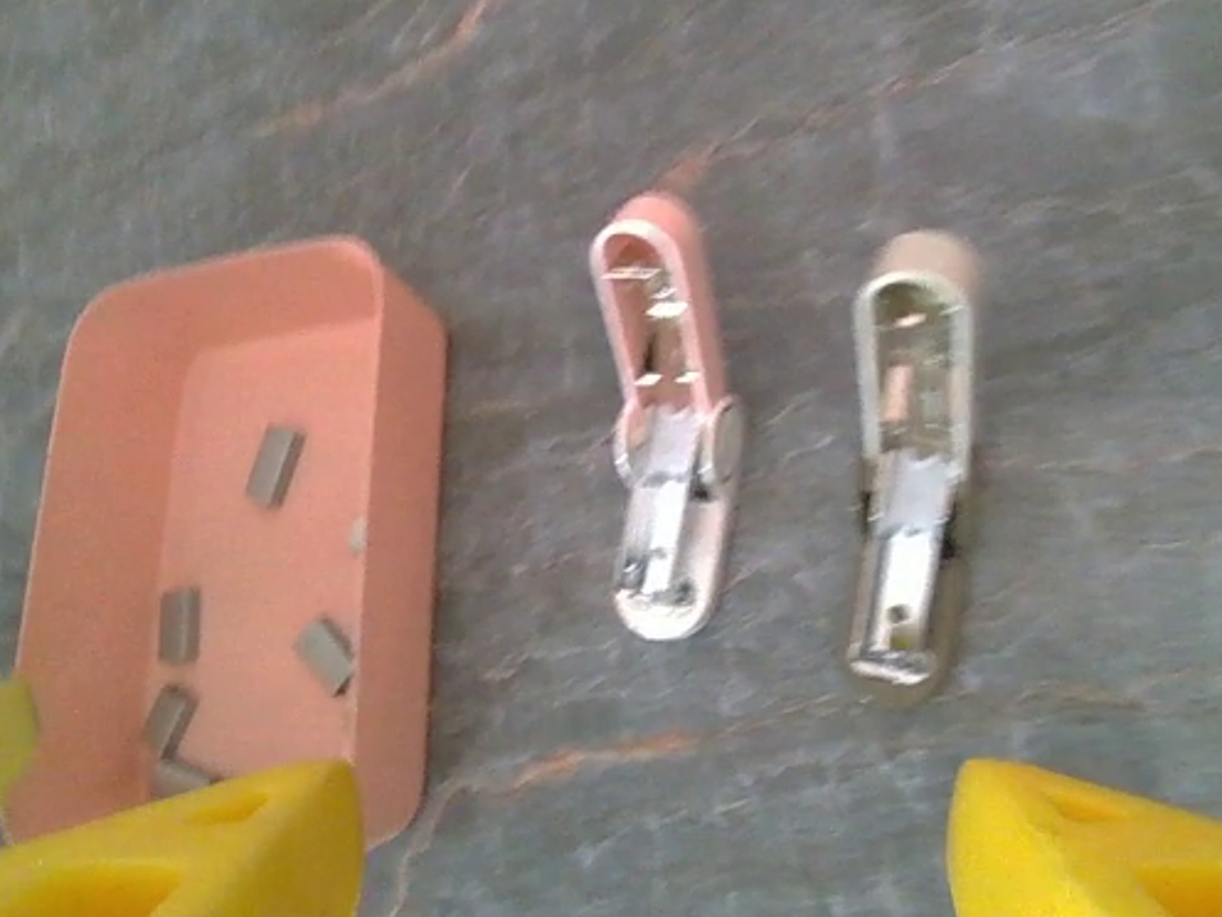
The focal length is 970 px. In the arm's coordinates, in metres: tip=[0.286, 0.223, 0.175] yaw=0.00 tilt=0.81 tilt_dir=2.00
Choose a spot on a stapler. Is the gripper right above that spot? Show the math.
Stapler: at (668, 440)
Where the gripper would land: (918, 743)
Gap right in the picture: about -0.056 m
Gap up in the picture: about 0.077 m
Picture right, in the arm's axes = (cos(yaw), sin(yaw)) = (cos(0.00), sin(0.00)) = (1.000, 0.000)
Picture up, in the arm's axes = (-sin(yaw), cos(yaw)) = (0.000, 1.000)
Move = gap right * picture right + gap up * picture up = -0.056 * (1.000, 0.000) + 0.077 * (0.000, 1.000) = (-0.056, 0.077) m
Target = tip + move = (0.286, 0.223) + (-0.056, 0.077) = (0.230, 0.300) m
Length of the move = sqrt((-0.056)^2 + 0.077^2) = 0.095 m
Lined up (within 0.02 m)? 0.095 >= 0.02, so no
